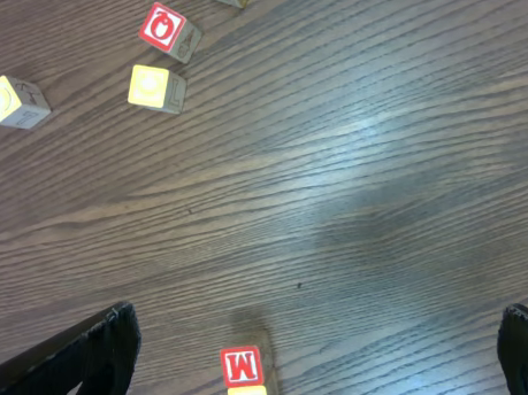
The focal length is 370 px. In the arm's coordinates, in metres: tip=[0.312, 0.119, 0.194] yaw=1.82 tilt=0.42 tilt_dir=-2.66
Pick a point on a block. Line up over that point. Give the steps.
Block: at (14, 102)
Spot straight below the gripper: (343, 225)
Offset right in the image: about -0.266 m
Offset up in the image: about 0.098 m
Image right, in the arm's axes = (cos(yaw), sin(yaw)) = (cos(1.82), sin(1.82)) = (-0.247, 0.969)
Image up, in the arm's axes = (-sin(yaw), cos(yaw)) = (-0.969, -0.247)
Move = offset right * image right + offset up * image up = -0.266 * (-0.247, 0.969) + 0.098 * (-0.969, -0.247) = (-0.029, -0.282) m
Goal = tip + move = (0.312, 0.119) + (-0.029, -0.282) = (0.283, -0.163) m
Distance to move = sqrt((-0.029)^2 + (-0.282)^2) = 0.283 m
Already lined up (within 0.02 m)? 0.283 >= 0.02, so no
